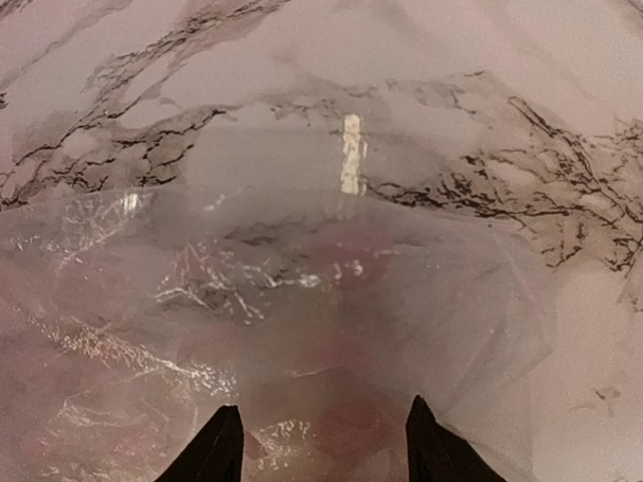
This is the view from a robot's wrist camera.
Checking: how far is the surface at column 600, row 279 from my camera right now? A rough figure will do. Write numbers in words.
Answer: Ten centimetres.
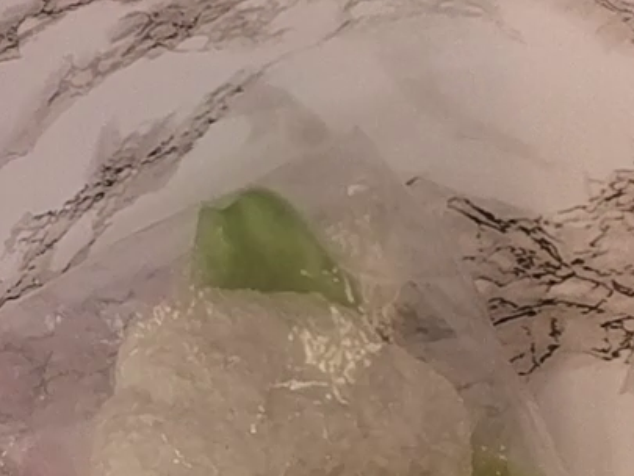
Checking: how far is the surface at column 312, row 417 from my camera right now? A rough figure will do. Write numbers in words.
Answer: Twelve centimetres.
